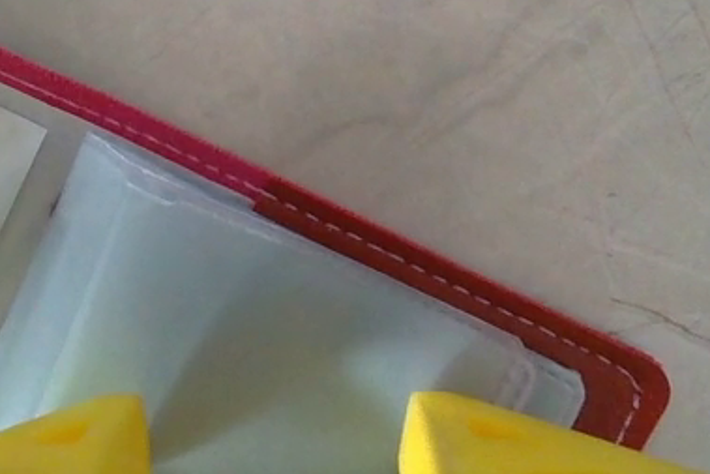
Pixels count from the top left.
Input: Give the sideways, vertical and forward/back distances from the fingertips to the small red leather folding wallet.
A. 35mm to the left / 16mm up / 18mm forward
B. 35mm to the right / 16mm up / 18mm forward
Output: A.
